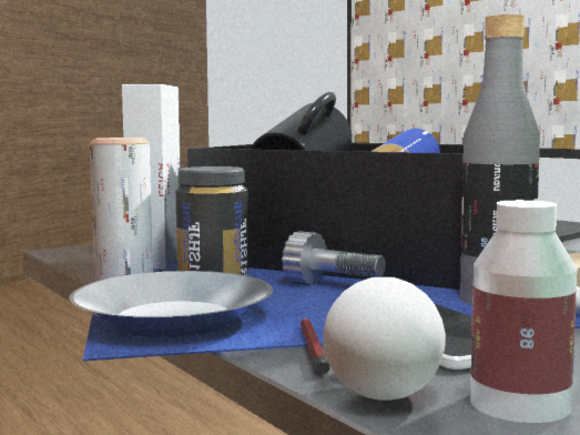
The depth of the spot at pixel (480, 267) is 15.7 inches.
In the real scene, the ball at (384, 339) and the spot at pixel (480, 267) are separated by 2.5 inches, point to point.
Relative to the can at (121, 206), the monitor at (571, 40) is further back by 9.7 inches.
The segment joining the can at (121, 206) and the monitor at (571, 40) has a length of 23.0 inches.
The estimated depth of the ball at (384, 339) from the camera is 15.4 inches.
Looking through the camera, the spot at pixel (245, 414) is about 87.2 inches away.
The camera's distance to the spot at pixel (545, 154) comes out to 38.1 inches.
